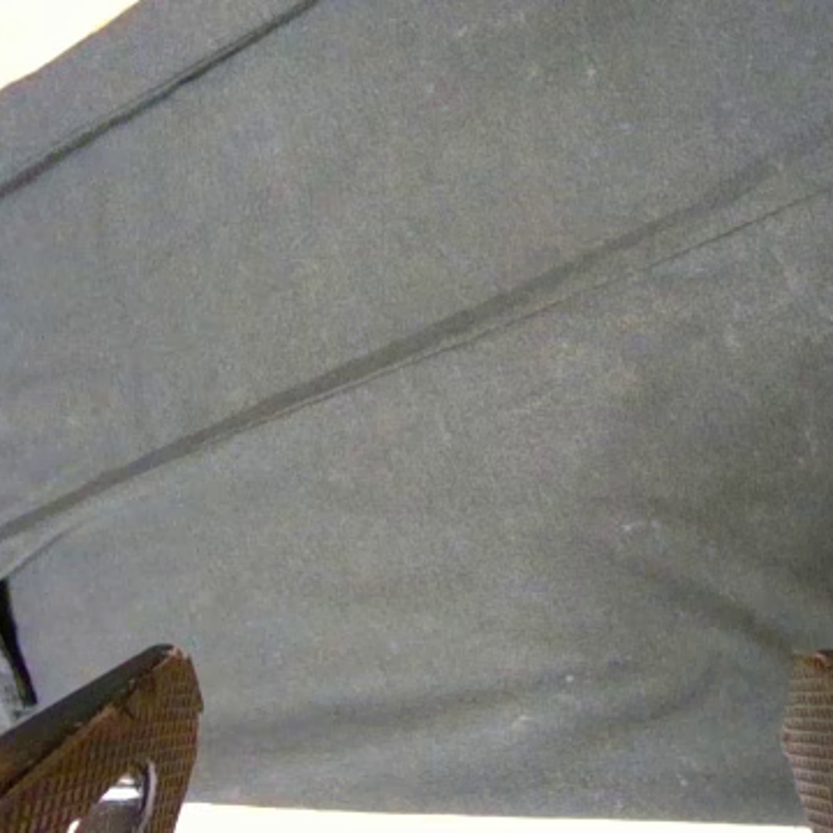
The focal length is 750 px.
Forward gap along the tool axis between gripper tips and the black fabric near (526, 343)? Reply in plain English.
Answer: In the gripper's forward direction, the gap from the tips to the black fabric near (526, 343) measures 131mm.
